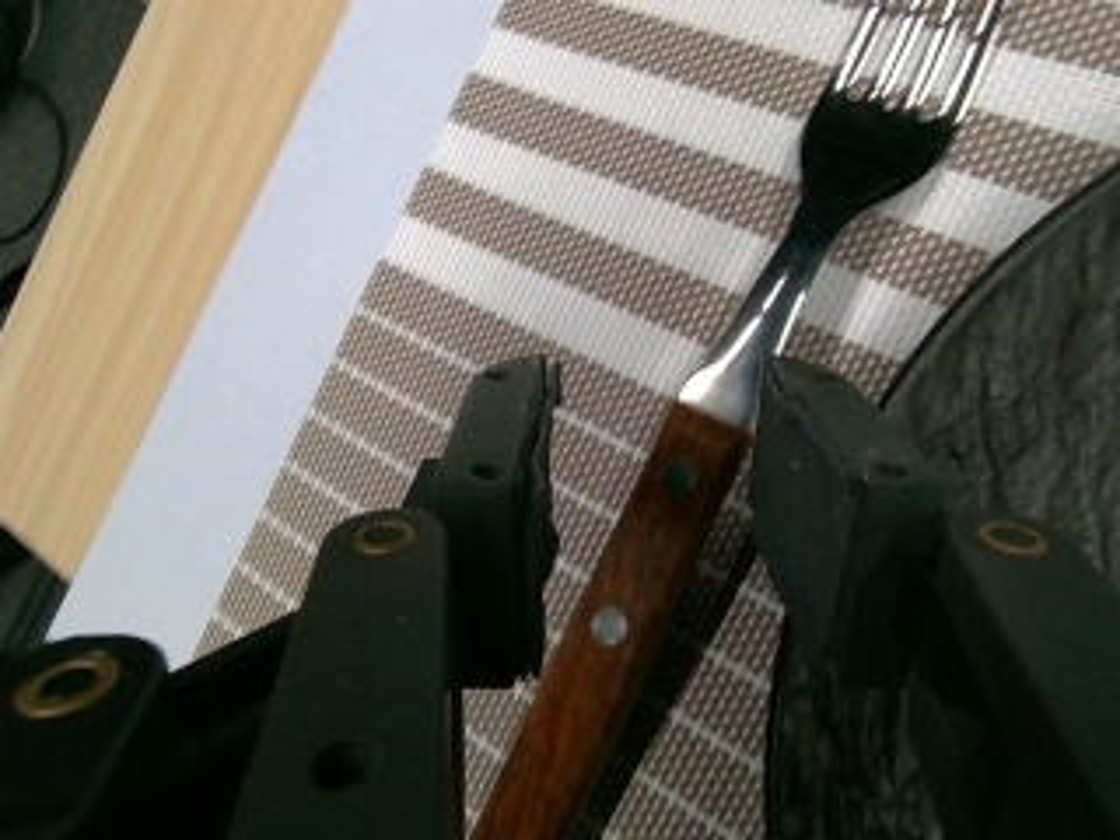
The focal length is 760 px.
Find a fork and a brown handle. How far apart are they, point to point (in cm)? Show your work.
Fork: pixel (887, 113), depth ≈ 13.2 cm
Brown handle: pixel (600, 663), depth ≈ 12.1 cm
Offset in the image plane ≈ 10.5 cm
Depth offset = 13.2 - 12.1 = 1.1 cm
Total distance = √(offset in the image plane² + depth offset²) = √(10.5² + 1.1²) = 10.6 cm
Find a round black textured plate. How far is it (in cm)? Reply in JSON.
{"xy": [1118, 390], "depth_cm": 10.2}
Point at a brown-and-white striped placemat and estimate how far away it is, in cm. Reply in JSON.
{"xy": [593, 222], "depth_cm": 14.9}
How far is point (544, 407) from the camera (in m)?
0.10
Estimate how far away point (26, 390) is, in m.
0.23
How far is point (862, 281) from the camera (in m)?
0.13
